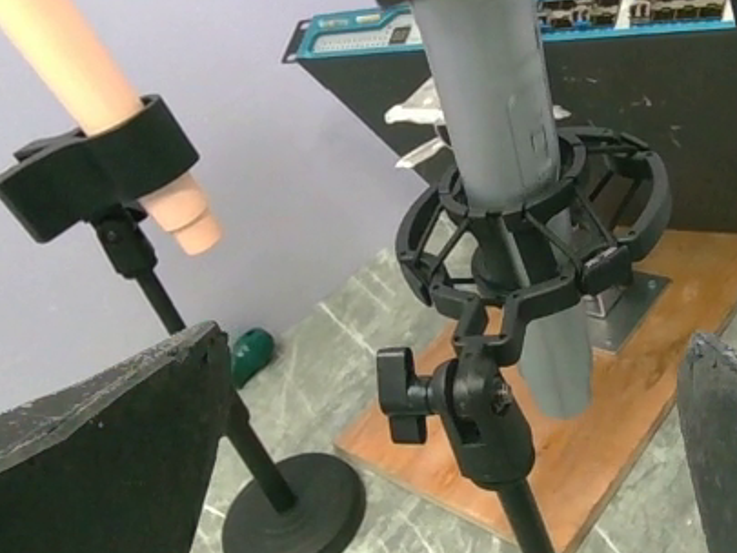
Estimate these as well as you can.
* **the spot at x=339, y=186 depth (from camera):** 33 inches
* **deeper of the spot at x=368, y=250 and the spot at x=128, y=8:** The spot at x=368, y=250
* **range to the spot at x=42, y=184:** 17 inches
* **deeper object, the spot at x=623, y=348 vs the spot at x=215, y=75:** The spot at x=215, y=75
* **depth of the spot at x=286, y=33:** 29 inches
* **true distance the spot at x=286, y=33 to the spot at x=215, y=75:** 3 inches
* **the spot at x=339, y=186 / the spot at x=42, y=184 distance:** 17 inches
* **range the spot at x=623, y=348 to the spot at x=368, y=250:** 13 inches
